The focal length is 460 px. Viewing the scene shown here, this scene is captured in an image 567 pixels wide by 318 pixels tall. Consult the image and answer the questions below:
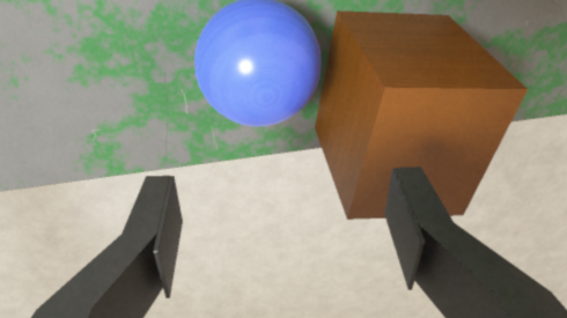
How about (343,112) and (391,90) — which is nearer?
(391,90)

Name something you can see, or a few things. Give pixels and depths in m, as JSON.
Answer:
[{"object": "ball", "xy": [257, 61], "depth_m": 0.182}, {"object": "block", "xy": [410, 108], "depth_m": 0.183}]

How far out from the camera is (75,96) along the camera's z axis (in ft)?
0.776

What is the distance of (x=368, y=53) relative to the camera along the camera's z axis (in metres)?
0.195

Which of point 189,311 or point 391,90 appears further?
point 189,311

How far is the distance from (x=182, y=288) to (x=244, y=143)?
1.580 meters

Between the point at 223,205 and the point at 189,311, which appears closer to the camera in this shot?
the point at 223,205

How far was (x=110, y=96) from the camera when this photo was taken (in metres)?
0.240

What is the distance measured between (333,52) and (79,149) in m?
0.150

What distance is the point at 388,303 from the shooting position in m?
2.018

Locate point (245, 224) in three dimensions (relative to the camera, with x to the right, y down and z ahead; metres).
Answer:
(-0.127, 0.222, 1.562)

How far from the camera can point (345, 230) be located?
1661mm

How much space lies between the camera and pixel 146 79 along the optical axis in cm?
23.7

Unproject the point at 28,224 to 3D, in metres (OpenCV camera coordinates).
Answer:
(-0.788, 0.204, 1.409)

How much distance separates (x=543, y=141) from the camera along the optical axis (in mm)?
1528

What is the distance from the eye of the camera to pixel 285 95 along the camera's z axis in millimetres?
190

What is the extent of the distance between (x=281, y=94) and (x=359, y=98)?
0.116 ft

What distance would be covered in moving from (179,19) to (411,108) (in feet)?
0.380
